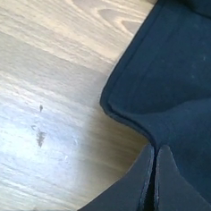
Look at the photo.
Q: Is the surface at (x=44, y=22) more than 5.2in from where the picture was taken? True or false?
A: True.
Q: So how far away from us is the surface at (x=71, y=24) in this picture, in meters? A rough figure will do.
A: Around 0.33m.
